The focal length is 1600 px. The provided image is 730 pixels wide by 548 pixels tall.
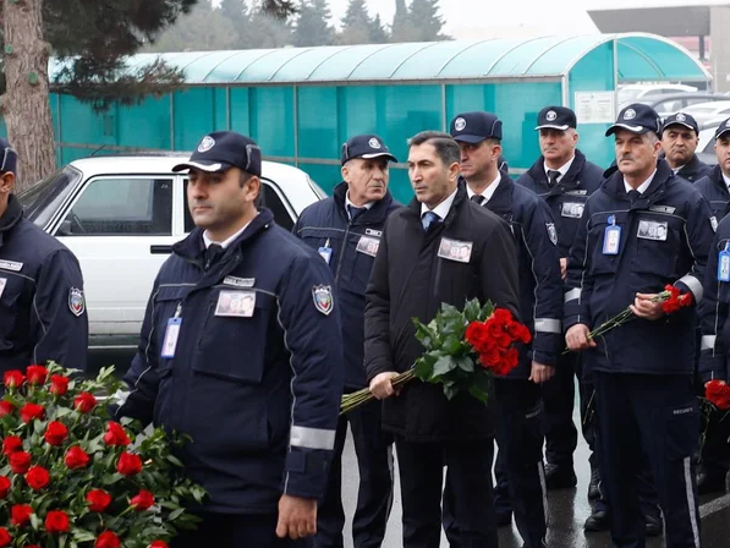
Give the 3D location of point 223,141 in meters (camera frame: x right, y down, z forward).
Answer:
(-0.47, -0.44, 5.38)

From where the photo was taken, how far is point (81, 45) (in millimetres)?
23071

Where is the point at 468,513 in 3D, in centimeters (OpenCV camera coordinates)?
(43, 99, 663)

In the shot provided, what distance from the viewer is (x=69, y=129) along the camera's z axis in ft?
97.3

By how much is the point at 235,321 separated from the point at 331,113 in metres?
17.3

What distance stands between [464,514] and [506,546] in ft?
6.09

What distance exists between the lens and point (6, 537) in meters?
4.85

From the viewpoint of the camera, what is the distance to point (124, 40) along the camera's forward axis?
76.9 feet

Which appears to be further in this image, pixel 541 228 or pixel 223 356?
pixel 541 228

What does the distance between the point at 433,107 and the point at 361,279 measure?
42.6 ft

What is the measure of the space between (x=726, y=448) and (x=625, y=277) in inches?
98.8

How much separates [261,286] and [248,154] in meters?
0.46

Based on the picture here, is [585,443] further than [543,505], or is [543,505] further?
[585,443]

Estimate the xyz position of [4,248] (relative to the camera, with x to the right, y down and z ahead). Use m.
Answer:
(-1.37, -0.09, 6.25)

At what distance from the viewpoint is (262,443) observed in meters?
5.25

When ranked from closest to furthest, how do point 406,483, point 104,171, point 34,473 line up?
point 34,473 < point 406,483 < point 104,171

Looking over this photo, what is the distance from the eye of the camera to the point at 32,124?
19.2 m

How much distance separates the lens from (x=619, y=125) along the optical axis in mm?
7533

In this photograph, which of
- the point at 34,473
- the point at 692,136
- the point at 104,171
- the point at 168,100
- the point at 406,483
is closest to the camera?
the point at 34,473

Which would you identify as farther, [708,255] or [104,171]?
[104,171]

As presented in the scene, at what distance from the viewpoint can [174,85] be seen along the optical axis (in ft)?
78.5

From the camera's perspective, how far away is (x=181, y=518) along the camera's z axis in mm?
5149

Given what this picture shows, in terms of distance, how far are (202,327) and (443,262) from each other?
5.27 feet
